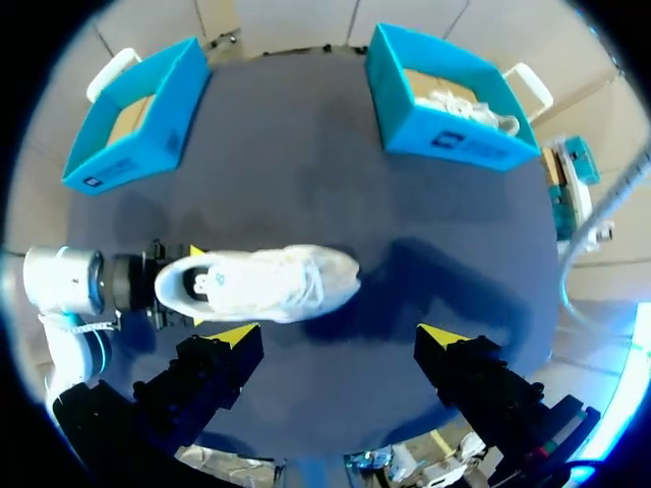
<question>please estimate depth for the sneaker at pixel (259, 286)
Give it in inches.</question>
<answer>9.2 in.</answer>
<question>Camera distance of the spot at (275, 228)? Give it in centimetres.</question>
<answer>33.3 cm.</answer>
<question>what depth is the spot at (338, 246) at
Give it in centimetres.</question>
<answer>34.5 cm.</answer>
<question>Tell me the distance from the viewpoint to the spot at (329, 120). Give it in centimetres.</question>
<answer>36.2 cm.</answer>
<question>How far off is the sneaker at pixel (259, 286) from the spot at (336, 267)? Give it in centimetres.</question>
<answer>10.0 cm.</answer>
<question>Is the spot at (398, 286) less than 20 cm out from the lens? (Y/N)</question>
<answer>N.</answer>
